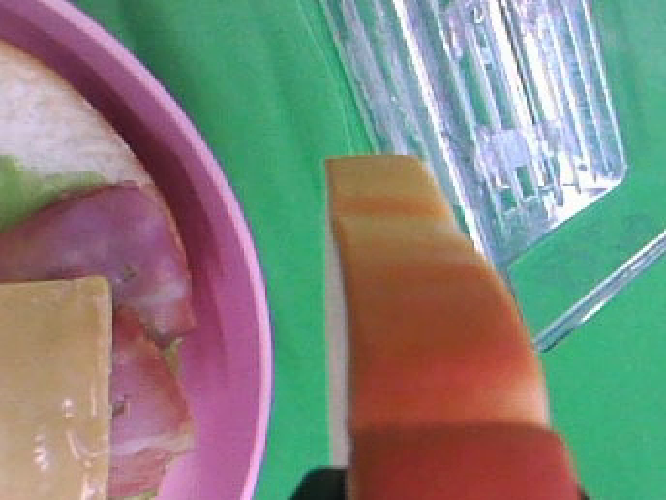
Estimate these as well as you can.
Depth check: is the spot at pixel (64, 123) in front of the spot at pixel (225, 138) from the camera's point of view?
A) No
B) Yes
-> B
Is the spot at pixel (128, 152) more in the foreground than the spot at pixel (204, 117)?
A) Yes
B) No
-> A
How much distance lies between the spot at pixel (64, 123) and the spot at pixel (128, 152), point to point?
-> 16 millimeters
If I'm looking through this camera, how far away is the spot at pixel (140, 415)?
A) 244 millimeters
B) 670 millimeters
C) 404 millimeters
D) 1109 millimeters
-> A
How far away does the spot at pixel (219, 413) sit from the point where this was shot?
A) 545 millimeters
B) 266 millimeters
C) 2280 millimeters
D) 1115 millimeters
-> B
